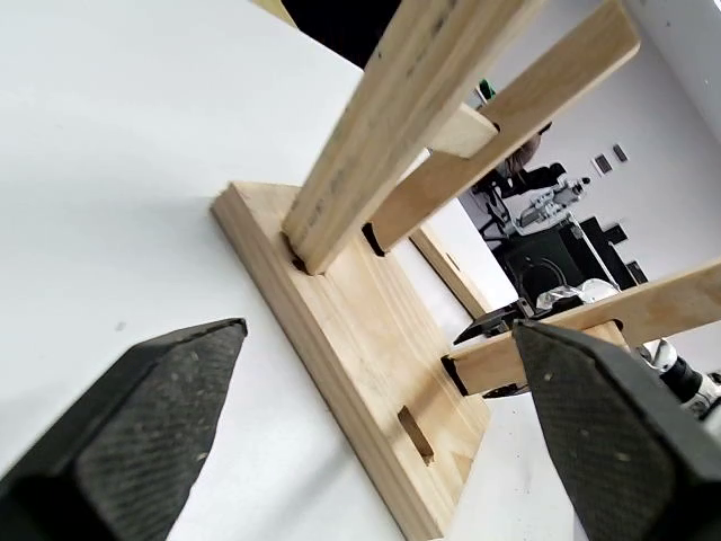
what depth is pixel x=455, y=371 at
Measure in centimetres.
28.4
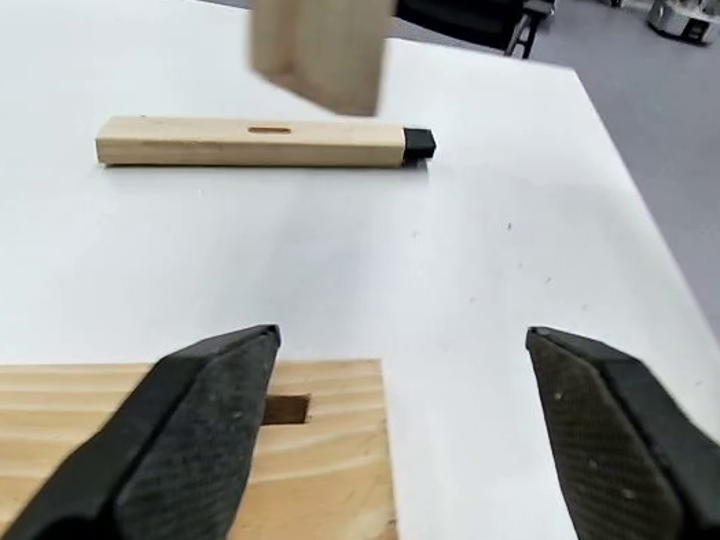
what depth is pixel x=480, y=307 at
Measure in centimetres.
25.2
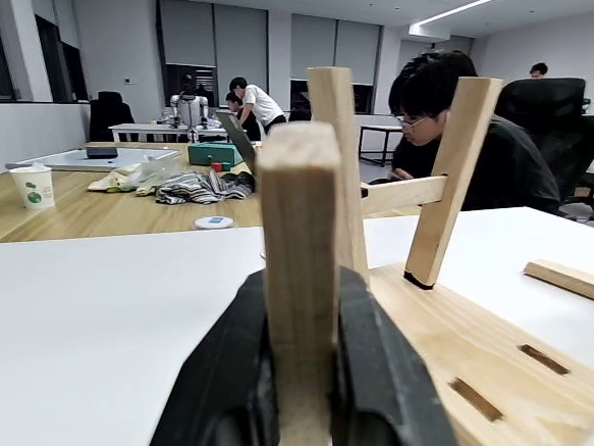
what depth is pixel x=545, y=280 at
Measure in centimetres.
40.5
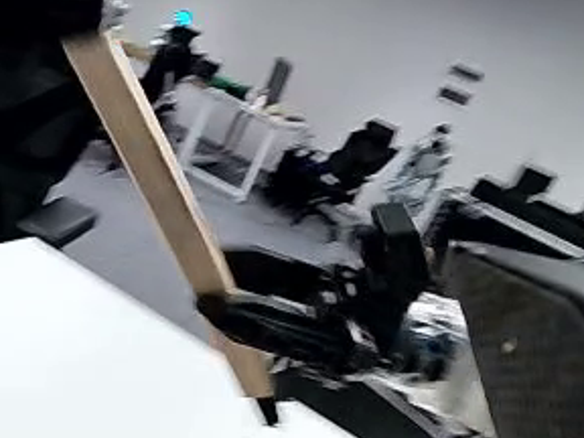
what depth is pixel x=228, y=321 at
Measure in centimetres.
35.9
